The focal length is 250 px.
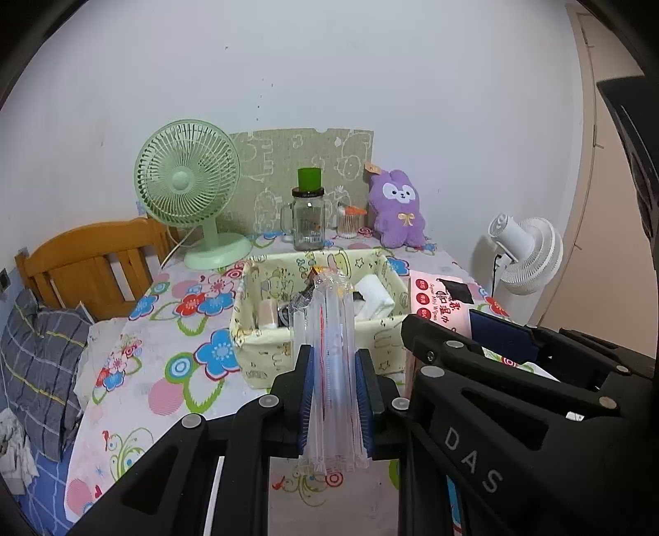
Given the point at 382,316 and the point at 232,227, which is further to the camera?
the point at 232,227

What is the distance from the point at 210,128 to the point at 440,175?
63.8 cm

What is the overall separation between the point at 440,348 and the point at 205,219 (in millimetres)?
491

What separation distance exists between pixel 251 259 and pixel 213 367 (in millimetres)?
155

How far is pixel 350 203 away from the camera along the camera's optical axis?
2.241 ft

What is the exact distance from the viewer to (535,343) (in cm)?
9.2

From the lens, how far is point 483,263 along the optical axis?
89.0 cm

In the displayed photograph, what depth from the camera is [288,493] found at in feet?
0.578

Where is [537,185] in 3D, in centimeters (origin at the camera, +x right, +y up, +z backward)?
(84.9, 42.6, -72.8)

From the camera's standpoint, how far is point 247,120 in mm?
505

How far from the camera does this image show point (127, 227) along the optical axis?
21.11 inches

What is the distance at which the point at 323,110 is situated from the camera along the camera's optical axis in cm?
52.6

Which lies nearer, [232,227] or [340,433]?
[340,433]

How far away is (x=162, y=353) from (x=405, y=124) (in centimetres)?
75.9

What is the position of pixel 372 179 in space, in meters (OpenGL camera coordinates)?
(0.106, 0.286, -0.621)

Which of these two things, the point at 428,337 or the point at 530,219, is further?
the point at 530,219

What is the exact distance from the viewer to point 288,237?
25.67 inches
